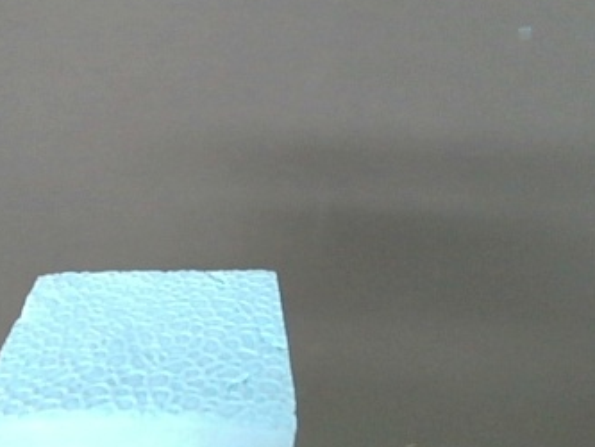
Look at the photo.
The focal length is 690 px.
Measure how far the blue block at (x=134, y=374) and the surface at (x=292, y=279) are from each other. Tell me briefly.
About 44.2 centimeters, straight-line.
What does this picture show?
A pale, bluish-white block with a bumpy, foam-like texture sits at the lower left on a plain brownish-grey surface, with a tiny pale speck at the upper right.
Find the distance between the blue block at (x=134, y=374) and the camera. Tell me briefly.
Approximately 12.8 centimeters.
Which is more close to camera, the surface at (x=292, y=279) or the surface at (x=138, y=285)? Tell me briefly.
The surface at (x=138, y=285), it seems.
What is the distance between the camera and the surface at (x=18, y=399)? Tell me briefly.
Approximately 12.0 centimeters.
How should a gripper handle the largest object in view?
Grip it gently by opposite sides, since it looks like foam that could dent or crumble.
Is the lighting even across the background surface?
No, there are soft, darker shadowy bands across it.
